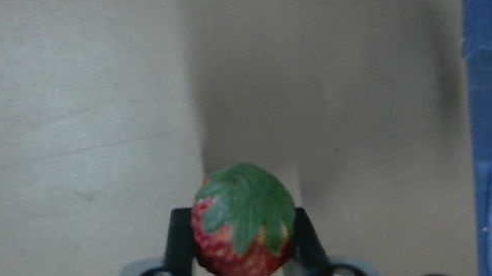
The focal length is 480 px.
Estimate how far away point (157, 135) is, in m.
0.168
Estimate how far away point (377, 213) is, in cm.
17.2
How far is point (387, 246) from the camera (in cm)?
17.5
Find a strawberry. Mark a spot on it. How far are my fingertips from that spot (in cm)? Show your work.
Where the fingertips would meet: at (237, 238), depth: about 16.0 cm
Strawberry: at (242, 210), depth: about 12.6 cm
Ahead = object depth - fingertip depth = 12.6 - 16.0 = -3.4 cm
Right of the fingertips: about -0.1 cm
Down from the fingertips: about -2.0 cm
Total distance = sqrt(ahead^2 + right^2 + down^2) = sqrt((-3.4)^2 + (-0.1)^2 + (-2.0)^2) = 3.9 cm
